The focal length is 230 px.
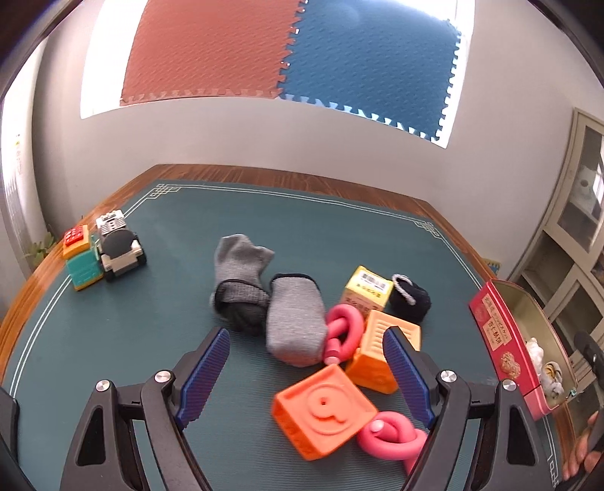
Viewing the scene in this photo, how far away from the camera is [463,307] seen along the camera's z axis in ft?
1.06

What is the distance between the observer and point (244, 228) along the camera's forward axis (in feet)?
1.24

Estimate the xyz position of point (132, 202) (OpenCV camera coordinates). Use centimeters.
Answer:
(-37.7, -13.9, 39.2)

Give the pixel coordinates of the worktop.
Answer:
[57, 261]

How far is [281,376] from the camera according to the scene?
0.646ft

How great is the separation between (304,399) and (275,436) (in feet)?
0.18

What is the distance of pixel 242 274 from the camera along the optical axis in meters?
0.22

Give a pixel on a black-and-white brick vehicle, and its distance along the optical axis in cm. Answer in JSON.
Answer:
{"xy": [119, 249], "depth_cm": 21.7}

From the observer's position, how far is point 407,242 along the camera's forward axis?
0.45m

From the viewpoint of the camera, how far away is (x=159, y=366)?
17.2 cm

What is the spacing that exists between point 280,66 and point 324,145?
0.30m

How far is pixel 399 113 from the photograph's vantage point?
59.5 centimetres

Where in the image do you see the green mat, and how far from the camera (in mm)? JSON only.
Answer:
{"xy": [159, 325], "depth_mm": 206}

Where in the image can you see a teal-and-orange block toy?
(81, 257)

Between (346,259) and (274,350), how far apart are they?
0.738ft

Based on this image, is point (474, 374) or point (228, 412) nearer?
point (228, 412)

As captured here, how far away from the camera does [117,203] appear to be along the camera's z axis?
38.1 cm

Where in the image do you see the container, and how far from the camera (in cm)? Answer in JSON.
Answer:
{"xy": [498, 332], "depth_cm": 24.2}

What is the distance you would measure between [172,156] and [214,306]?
2.166 ft

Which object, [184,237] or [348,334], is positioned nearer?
[348,334]

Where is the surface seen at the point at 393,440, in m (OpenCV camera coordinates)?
(0.075, 0.148, 0.145)

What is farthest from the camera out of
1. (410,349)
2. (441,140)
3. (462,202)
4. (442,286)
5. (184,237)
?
(462,202)
